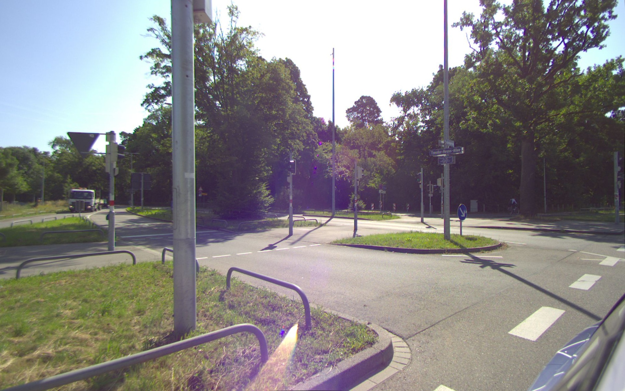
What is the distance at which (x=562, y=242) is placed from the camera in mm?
10712

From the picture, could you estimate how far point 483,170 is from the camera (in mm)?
37453

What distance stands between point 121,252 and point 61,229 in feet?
22.0

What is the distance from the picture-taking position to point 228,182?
22803 millimetres

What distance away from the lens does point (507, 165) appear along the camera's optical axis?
35855mm

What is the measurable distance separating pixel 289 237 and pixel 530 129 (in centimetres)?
1866

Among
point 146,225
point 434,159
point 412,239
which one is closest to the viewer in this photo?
point 412,239

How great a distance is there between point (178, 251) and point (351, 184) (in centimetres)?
4557

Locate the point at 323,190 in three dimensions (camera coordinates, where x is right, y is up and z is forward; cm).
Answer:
(263, 28, 5472)

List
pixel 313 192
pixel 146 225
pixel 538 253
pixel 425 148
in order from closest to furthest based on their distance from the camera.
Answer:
1. pixel 538 253
2. pixel 146 225
3. pixel 425 148
4. pixel 313 192

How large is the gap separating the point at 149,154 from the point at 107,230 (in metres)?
68.4

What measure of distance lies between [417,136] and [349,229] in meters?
32.6

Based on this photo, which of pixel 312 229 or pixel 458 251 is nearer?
pixel 458 251

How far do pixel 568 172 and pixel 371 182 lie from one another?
27681 mm

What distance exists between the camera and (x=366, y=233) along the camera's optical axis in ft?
45.7

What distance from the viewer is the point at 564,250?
9075 mm

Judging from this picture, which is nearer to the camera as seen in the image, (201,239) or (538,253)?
(538,253)

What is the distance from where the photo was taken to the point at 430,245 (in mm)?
9449

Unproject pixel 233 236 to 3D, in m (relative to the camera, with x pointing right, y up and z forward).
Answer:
(-3.16, -1.81, 13.65)

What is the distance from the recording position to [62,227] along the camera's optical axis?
14340mm

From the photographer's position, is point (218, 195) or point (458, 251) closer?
point (458, 251)

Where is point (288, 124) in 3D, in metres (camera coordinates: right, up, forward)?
(-1.45, 4.70, 23.64)

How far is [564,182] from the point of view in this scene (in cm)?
4851
